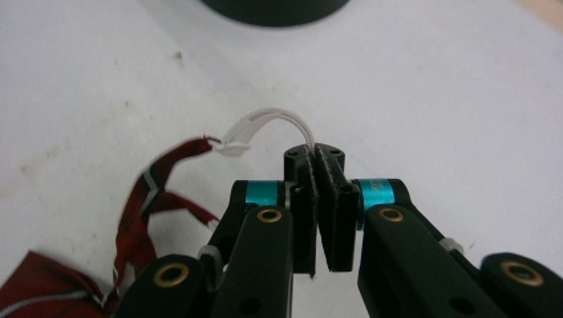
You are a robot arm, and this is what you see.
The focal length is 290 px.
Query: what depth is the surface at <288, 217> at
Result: Estimated at 6.8 cm.
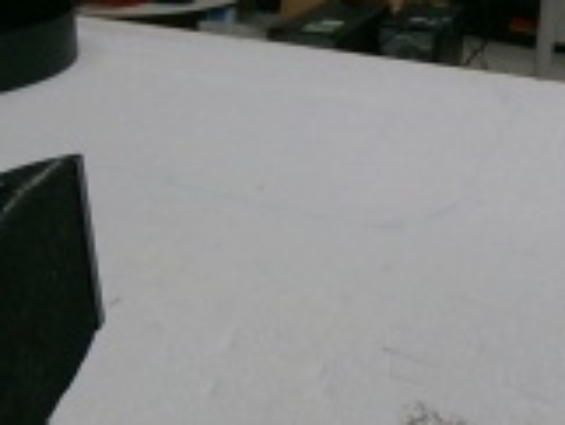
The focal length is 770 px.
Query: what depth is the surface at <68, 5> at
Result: Estimated at 47.8 cm.
